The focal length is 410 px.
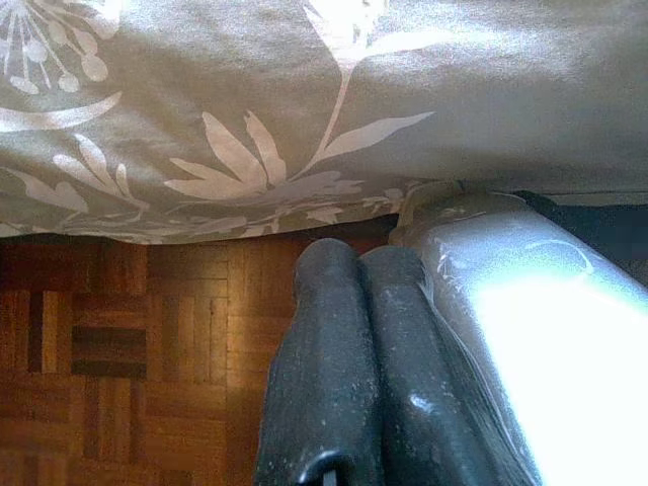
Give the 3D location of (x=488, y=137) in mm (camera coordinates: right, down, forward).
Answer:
(54, -34, 134)

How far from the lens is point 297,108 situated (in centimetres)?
12.5

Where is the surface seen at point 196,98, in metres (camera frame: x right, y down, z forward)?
(-0.040, -0.045, 0.129)

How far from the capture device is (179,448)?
24.35 inches

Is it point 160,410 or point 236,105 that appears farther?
point 160,410

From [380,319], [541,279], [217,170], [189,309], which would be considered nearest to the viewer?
[380,319]

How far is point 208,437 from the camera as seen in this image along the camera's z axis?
61.0 centimetres

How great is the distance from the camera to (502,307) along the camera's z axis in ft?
0.363

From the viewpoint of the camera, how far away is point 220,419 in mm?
606

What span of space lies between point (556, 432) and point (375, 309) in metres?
0.042

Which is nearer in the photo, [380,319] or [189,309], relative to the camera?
[380,319]

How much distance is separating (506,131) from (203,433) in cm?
62.8

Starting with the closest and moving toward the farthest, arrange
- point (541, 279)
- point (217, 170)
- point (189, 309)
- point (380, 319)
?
point (380, 319) → point (541, 279) → point (217, 170) → point (189, 309)

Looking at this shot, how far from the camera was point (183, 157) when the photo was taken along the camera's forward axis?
0.150m

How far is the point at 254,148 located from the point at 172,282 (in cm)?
52.4

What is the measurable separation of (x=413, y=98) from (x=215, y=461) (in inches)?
25.38

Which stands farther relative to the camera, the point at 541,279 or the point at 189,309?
the point at 189,309

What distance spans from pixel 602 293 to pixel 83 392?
0.742m

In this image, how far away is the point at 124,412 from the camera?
25.01 inches

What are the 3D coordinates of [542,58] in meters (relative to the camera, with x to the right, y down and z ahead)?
(0.057, -0.047, 0.105)

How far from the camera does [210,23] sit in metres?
0.115

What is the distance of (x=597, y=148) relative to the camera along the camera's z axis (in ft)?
0.462

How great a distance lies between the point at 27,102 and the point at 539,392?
7.04 inches
